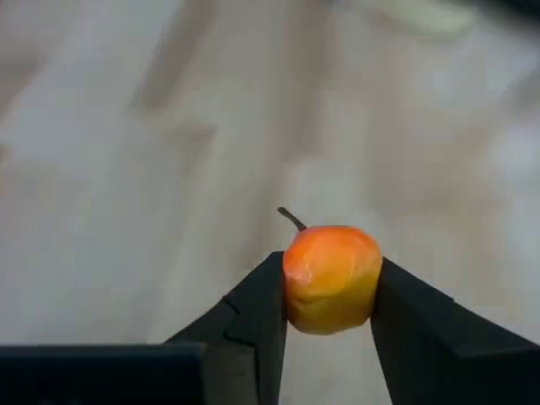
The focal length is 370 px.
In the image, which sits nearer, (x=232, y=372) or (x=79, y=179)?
(x=232, y=372)

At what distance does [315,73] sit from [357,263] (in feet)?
0.59

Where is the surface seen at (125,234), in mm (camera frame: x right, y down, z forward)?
(-60, 13, 155)

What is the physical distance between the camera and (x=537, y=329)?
0.18 metres

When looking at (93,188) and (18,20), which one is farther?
(18,20)

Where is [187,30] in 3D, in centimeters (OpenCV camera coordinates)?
(-5.0, -10.4, 22.4)

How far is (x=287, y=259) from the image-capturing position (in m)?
0.09

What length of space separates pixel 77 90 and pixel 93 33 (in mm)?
43

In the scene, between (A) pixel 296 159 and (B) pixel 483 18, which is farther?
(B) pixel 483 18

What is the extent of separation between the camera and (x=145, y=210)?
0.16 metres

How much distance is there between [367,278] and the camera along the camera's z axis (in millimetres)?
87

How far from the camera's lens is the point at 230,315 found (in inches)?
2.67

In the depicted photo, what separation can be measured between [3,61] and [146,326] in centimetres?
14.6

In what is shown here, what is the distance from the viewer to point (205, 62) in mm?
216

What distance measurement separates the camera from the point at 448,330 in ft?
0.20

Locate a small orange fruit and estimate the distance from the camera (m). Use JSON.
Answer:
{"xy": [332, 277], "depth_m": 0.085}

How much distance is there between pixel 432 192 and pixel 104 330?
182mm

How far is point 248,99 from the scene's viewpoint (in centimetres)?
21.0
